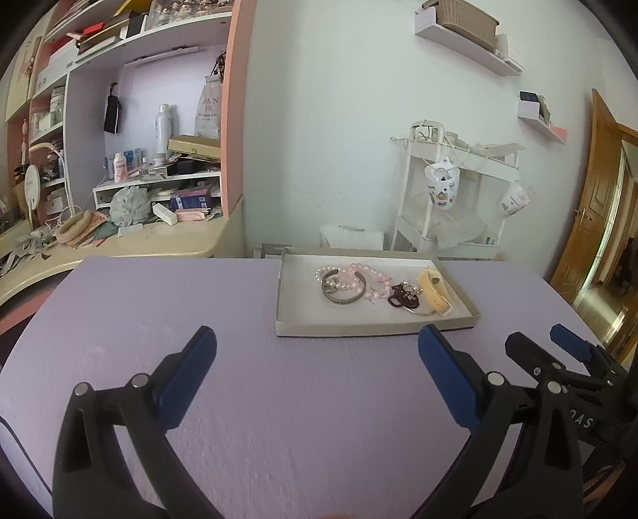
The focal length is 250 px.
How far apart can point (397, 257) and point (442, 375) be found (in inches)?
15.51

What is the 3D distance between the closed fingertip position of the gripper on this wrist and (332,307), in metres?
0.22

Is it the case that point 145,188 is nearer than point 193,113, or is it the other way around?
point 145,188

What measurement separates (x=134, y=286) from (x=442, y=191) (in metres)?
0.71

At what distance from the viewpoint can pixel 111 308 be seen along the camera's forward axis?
276 millimetres

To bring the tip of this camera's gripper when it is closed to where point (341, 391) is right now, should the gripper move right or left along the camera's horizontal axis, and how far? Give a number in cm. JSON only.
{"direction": "right", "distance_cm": 2.5}

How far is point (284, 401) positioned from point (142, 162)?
827 mm

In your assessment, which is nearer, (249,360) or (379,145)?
(249,360)

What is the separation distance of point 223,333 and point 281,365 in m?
0.09

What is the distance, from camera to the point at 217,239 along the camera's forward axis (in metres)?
0.52

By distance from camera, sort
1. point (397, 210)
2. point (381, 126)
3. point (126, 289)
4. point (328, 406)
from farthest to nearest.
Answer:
point (397, 210), point (381, 126), point (126, 289), point (328, 406)

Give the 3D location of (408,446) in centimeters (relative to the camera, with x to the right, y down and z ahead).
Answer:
(8.7, 17.6, 17.2)

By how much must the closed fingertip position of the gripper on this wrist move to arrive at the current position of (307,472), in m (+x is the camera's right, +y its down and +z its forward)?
(-0.009, 0.145, 0.020)

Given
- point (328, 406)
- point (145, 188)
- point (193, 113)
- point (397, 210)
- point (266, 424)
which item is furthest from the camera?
point (397, 210)

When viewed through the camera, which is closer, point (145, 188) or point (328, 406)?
point (328, 406)

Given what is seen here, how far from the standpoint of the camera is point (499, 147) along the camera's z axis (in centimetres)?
57.2

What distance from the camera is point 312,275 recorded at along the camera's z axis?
407 millimetres

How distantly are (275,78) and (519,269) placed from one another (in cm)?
94.7

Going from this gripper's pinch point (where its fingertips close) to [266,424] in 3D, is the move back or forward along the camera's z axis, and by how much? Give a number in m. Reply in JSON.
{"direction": "forward", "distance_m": 0.058}

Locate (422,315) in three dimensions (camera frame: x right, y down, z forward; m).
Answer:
(0.157, 0.081, 0.337)

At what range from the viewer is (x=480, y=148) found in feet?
1.83

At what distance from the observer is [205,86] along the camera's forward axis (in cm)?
57.8

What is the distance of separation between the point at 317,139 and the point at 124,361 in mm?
817

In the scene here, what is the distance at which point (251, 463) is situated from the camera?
0.499 feet

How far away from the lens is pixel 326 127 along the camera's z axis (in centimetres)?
75.7

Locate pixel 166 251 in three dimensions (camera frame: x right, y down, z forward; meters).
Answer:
(-0.323, -0.019, 0.452)

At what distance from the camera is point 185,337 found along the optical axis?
0.26 m
